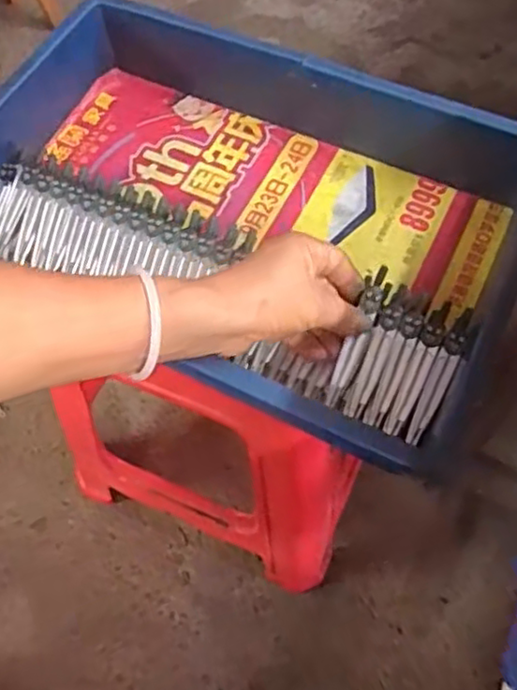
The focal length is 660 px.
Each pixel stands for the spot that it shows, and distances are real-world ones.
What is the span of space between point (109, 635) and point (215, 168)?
23.69 inches

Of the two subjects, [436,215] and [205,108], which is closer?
[436,215]

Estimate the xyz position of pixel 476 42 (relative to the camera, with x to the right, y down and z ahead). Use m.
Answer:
(0.445, -0.620, 1.358)

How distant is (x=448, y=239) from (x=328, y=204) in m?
0.102

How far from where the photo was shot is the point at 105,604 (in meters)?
0.852

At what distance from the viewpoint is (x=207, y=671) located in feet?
2.686

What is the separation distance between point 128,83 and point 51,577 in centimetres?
62.3

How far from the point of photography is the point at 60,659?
2.687 ft

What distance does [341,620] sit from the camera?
84.6 centimetres

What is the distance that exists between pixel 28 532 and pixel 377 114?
69.8cm

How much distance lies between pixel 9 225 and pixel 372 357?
0.309 metres

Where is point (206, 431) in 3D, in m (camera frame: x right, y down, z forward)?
(-0.077, 0.126, 0.969)

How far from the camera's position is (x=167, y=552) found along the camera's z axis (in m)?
0.877

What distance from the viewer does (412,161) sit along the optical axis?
0.565 metres

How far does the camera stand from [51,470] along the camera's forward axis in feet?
3.042

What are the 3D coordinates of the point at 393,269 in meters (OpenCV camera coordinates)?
(0.108, -0.061, 0.532)

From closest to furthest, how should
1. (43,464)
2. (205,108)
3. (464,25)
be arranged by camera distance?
1. (205,108)
2. (43,464)
3. (464,25)

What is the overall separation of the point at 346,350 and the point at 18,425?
0.655 metres

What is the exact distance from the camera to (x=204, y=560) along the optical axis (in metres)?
0.872

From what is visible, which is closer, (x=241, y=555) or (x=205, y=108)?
(x=205, y=108)

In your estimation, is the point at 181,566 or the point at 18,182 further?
the point at 181,566

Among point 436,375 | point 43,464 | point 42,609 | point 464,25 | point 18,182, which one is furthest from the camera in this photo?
point 464,25

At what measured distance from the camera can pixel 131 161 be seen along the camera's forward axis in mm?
582
